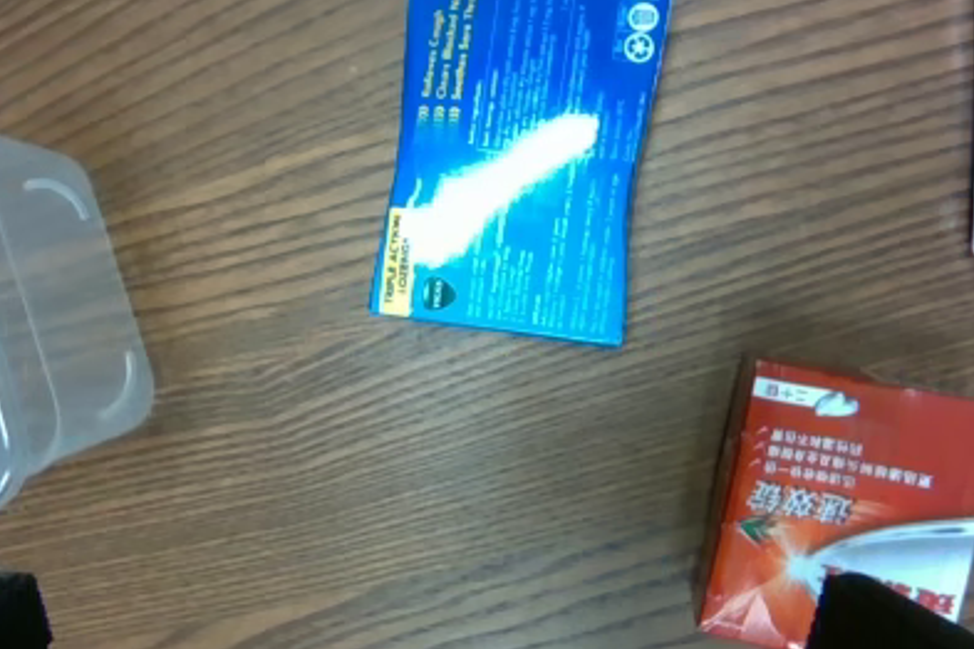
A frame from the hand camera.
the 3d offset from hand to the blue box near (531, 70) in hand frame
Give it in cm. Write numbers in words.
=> three centimetres right, four centimetres up, nineteen centimetres forward
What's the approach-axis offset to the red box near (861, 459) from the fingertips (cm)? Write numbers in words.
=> twelve centimetres
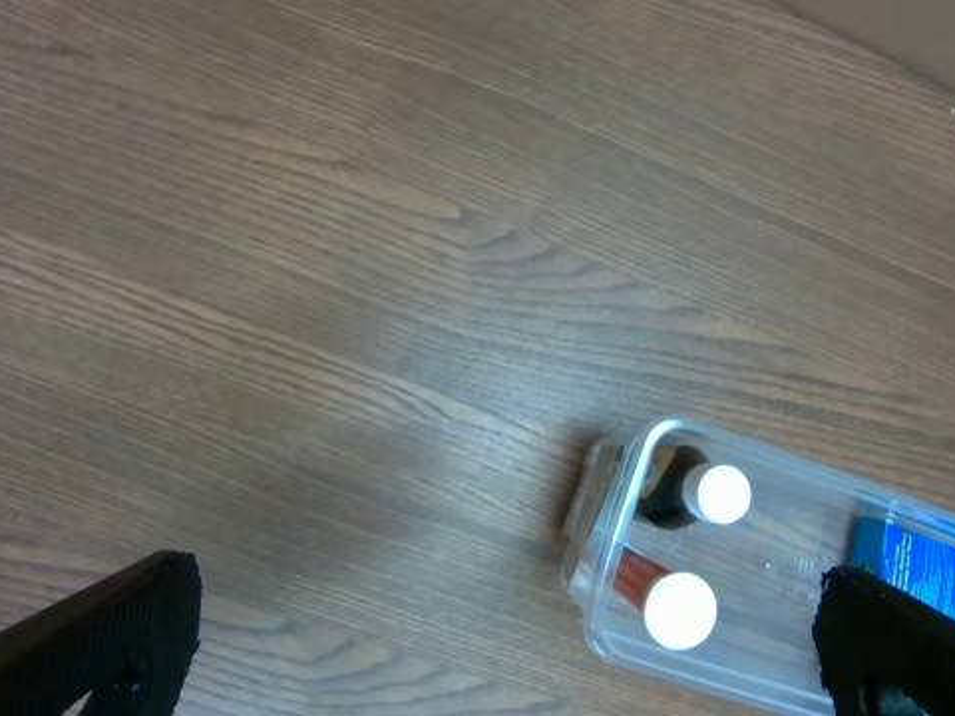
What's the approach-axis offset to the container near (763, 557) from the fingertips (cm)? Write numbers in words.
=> twenty-eight centimetres
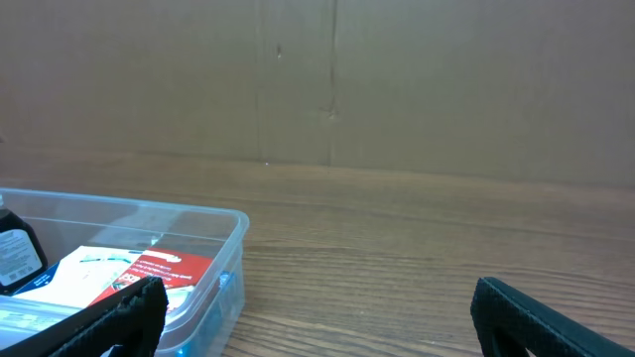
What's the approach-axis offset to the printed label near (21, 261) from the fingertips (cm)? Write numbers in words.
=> twenty centimetres
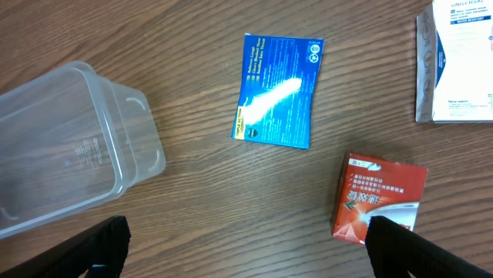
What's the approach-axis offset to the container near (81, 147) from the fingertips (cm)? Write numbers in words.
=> twenty-four centimetres
